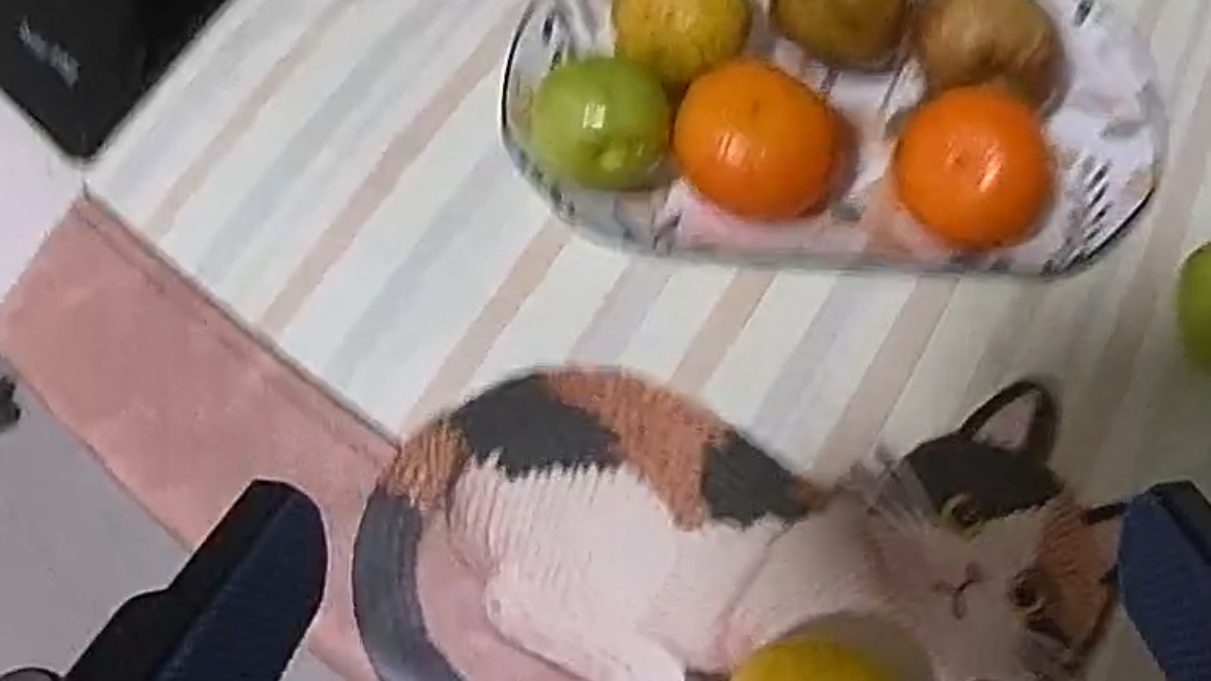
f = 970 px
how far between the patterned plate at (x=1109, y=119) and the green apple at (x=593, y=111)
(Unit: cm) 22.4
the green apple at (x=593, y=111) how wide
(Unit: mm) 55
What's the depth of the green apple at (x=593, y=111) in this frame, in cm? 35.5
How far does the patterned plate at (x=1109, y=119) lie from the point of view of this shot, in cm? 40.3
